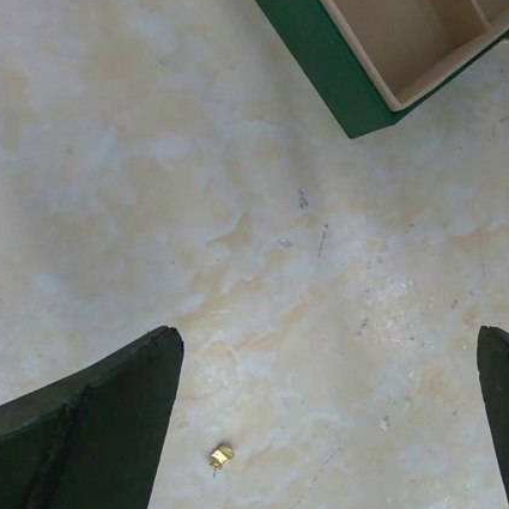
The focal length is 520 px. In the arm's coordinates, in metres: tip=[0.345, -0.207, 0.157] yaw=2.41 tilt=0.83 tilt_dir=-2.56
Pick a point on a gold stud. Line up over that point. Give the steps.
Gold stud: at (219, 454)
Spot straight below the gripper: (259, 289)
Offset right in the picture ≈ -0.023 m
Offset up in the picture ≈ -0.093 m
Picture right, in the arm's axes = (cos(yaw), sin(yaw)) = (cos(2.41), sin(2.41)) = (-0.744, 0.668)
Picture up, in the arm's axes = (-sin(yaw), cos(yaw)) = (-0.668, -0.744)
Move = offset right · picture right + offset up · picture up = -0.023 · (-0.744, 0.668) + (-0.093) · (-0.668, -0.744) = (0.079, 0.054) m
New position = tip + move = (0.345, -0.207) + (0.079, 0.054) = (0.424, -0.153) m
Distance to move = √(0.079² + 0.054²) = 0.096 m
Already lined up (within 0.02 m)? 0.096 ≥ 0.02, so no
